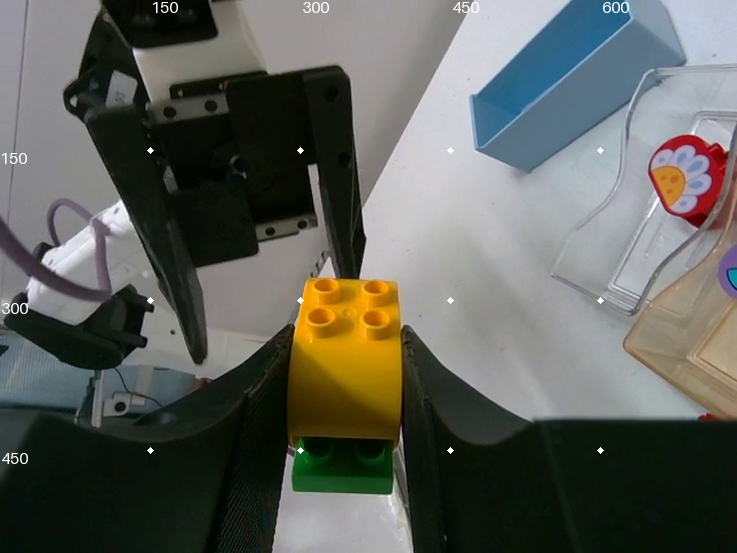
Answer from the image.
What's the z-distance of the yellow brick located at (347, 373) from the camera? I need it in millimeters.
122
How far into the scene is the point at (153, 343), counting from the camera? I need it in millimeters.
541
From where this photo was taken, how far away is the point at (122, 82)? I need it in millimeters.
259
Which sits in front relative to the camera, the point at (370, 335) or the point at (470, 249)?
point at (370, 335)
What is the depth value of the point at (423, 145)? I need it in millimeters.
705
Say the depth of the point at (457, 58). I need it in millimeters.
669
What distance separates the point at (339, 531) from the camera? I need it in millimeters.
664
